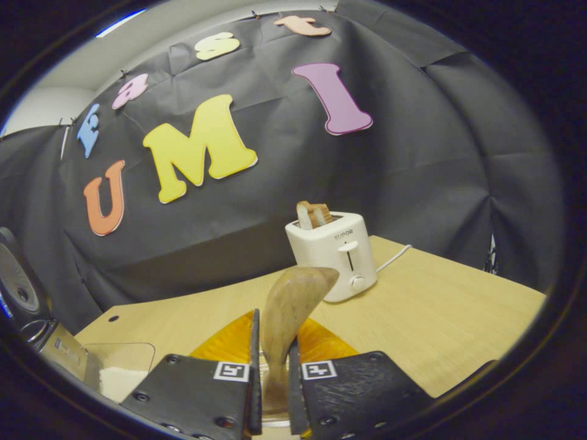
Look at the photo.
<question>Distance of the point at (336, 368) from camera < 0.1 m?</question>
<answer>yes</answer>
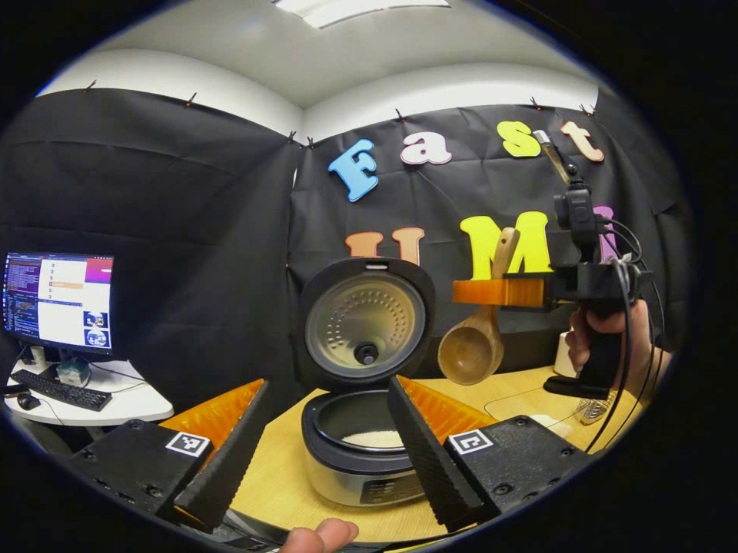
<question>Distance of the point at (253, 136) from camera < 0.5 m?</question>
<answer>no</answer>
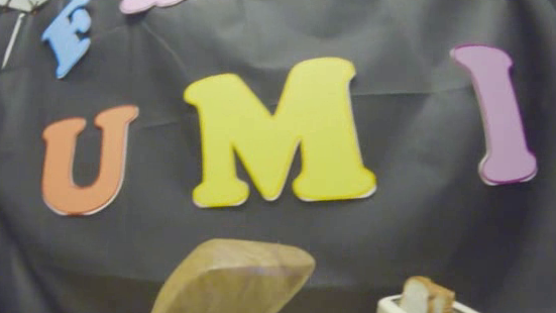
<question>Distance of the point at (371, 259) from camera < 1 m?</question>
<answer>yes</answer>
